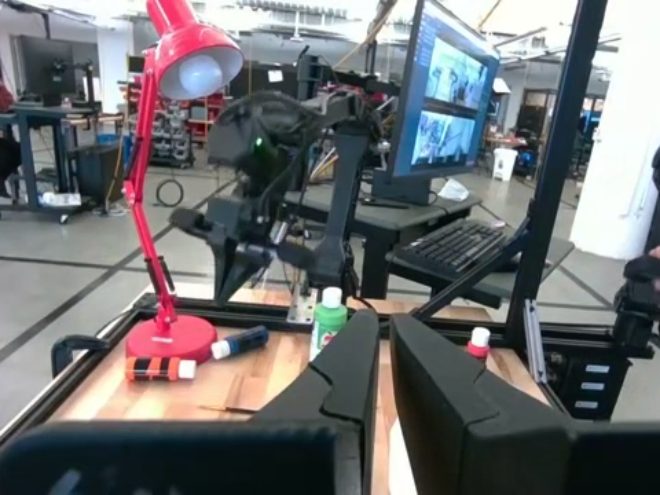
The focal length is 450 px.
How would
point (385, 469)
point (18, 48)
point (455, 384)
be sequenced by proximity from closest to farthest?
point (455, 384) → point (385, 469) → point (18, 48)

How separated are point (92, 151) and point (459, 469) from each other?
3649mm

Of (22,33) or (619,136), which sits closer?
(619,136)

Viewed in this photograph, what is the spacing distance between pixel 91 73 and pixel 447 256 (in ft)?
12.991

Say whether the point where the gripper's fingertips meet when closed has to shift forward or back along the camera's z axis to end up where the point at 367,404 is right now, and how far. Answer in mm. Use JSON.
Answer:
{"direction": "back", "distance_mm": 41}

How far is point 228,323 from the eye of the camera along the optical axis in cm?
70.1

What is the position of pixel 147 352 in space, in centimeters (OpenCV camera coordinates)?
(-23.6, 13.7, 58.2)

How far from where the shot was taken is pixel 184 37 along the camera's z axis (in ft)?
1.468

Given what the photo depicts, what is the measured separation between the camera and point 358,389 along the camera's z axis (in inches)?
2.65

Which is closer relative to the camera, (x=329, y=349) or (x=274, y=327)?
(x=329, y=349)

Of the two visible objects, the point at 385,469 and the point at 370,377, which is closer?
the point at 370,377

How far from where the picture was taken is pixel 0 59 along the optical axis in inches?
135.14

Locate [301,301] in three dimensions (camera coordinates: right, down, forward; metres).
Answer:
(-0.045, 0.089, 0.729)

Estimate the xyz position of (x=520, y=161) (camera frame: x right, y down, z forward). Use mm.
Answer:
(1661, -748, 3824)

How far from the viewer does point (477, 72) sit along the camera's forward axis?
102.9 centimetres

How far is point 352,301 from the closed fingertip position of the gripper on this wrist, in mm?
685

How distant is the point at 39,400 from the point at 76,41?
4.085m

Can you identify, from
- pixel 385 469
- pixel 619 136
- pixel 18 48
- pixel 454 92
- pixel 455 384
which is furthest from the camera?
pixel 18 48

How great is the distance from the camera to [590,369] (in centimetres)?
75.0

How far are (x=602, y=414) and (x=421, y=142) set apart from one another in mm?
594

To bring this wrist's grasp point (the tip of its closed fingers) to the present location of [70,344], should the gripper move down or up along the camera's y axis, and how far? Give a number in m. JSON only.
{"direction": "down", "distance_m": 0.110}

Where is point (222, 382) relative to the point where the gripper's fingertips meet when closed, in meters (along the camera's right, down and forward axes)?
(-0.153, 0.156, 0.471)

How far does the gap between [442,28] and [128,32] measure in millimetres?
3792

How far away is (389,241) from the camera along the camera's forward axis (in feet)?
3.045

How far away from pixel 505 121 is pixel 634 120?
42.70 inches

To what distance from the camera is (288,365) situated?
0.622 meters

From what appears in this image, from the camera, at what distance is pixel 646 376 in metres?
1.938
